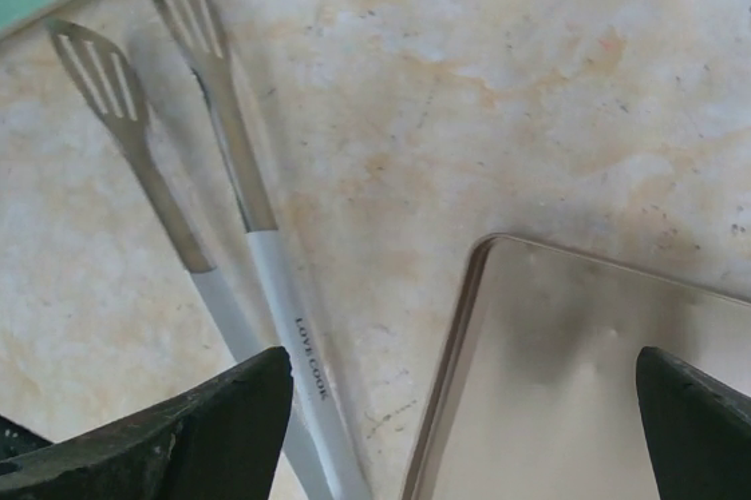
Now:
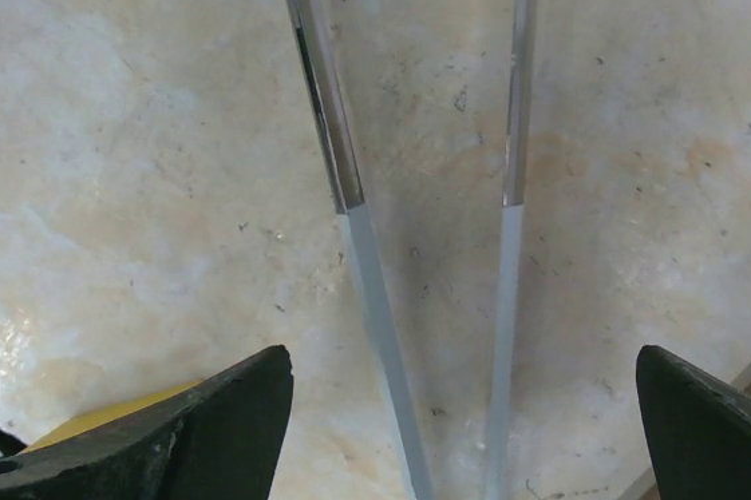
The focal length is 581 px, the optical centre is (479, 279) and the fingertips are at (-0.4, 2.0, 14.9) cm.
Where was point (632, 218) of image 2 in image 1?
[354, 218]
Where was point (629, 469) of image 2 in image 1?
[422, 382]
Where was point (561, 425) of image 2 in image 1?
[369, 365]
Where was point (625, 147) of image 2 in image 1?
[334, 181]
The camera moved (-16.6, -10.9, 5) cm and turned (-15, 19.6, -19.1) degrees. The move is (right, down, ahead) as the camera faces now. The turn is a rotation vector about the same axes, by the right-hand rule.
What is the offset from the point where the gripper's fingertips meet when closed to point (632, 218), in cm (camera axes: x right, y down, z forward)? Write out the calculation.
Same point in image 1: (354, 218)
Lens distortion: small
Without the rotation = (354, 218) rotated by (15, -19.6, 19.1) degrees = (166, -50)
Parallax in x = 166 - 632 = -466 px
Pixels from centre = 166 - 479 = -313 px
Depth = (focal length * move right - pixels from centre * move ahead) / parallax = (581 * (-16.6) - (-313) * 5) / (-466) = (-9644.6 - (-1565)) / (-466) = -8079.6 / (-466) = 17.3 cm
Right of the camera = (x - centre x) * depth / focal length = (632 - 479) * 17.3 / 581 = 4.6 cm
Down from the camera = (y - centre y) * depth / focal length = (218 - 279) * 17.3 / 581 = -1.8 cm
Offset = (right, down, depth) - fingertips = (4.6, -1.8, 17.3) - (-0.4, 2.0, 14.9) = (5.0, -3.8, 2.4) cm
Between the fingers? no
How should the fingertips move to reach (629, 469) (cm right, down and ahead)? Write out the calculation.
Same point in image 1: (422, 382)
Lens distortion: small
Without the rotation = (422, 382) rotated by (15, -19.6, 19.1) degrees = (201, 170)
Parallax in x = 201 - 629 = -428 px
Pixels from centre = 201 - 479 = -278 px
Depth = (focal length * move right - pixels from centre * move ahead) / parallax = (581 * (-16.6) - (-278) * 5) / (-428) = (-9644.6 - (-1390)) / (-428) = -8254.6 / (-428) = 19.3 cm
Right of the camera = (x - centre x) * depth / focal length = (629 - 479) * 19.3 / 581 = 5.0 cm
Down from the camera = (y - centre y) * depth / focal length = (469 - 279) * 19.3 / 581 = 6.3 cm
Offset = (right, down, depth) - fingertips = (5.0, 6.3, 19.3) - (-0.4, 2.0, 14.9) = (5.4, 4.3, 4.4) cm
Between the fingers? no
